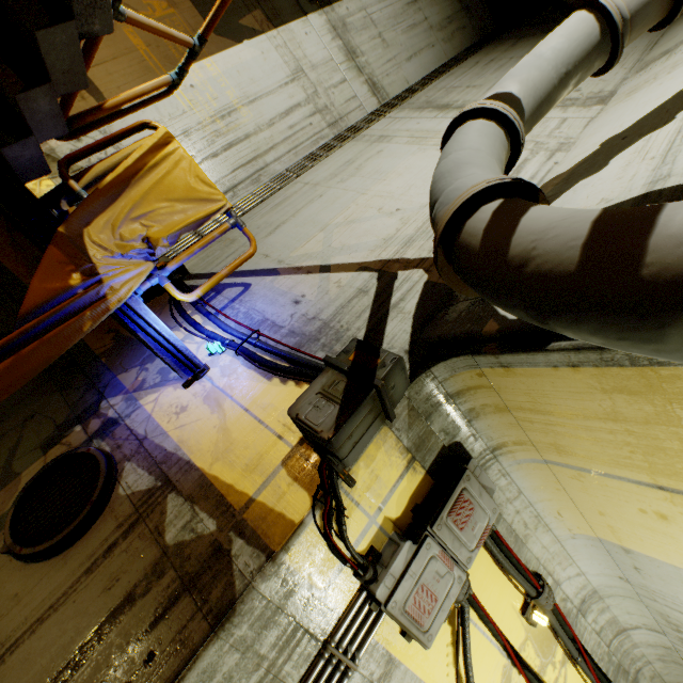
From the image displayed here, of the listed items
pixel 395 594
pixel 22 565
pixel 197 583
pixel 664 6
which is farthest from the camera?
pixel 664 6

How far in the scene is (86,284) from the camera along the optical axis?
2.84 m

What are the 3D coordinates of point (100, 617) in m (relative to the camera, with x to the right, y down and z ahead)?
(-1.47, 1.68, 2.08)

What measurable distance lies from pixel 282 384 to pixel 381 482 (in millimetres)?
1140

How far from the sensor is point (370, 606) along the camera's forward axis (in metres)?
2.30

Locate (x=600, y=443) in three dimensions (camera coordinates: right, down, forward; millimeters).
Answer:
(1680, 662, 2217)

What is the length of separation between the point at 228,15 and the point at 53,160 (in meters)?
3.89

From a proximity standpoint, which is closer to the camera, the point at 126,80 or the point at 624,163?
the point at 624,163

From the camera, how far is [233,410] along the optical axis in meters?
2.90

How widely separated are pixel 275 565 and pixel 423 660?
59.2 inches

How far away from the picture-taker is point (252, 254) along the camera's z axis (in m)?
3.75

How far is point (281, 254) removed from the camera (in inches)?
172

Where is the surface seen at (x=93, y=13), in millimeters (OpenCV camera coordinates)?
(-1472, -1946, 2025)

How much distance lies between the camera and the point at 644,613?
11.4ft

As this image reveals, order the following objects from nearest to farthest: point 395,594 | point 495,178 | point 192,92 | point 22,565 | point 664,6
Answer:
point 495,178, point 395,594, point 22,565, point 664,6, point 192,92

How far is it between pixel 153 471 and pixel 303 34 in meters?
7.85

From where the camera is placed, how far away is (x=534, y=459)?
111 inches

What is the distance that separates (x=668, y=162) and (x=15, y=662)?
5.45m

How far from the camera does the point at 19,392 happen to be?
3.72 metres

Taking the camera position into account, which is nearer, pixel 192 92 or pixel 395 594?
pixel 395 594

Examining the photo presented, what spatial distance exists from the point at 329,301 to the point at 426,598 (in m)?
2.59

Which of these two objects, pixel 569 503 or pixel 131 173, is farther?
pixel 131 173

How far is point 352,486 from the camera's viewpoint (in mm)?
2312
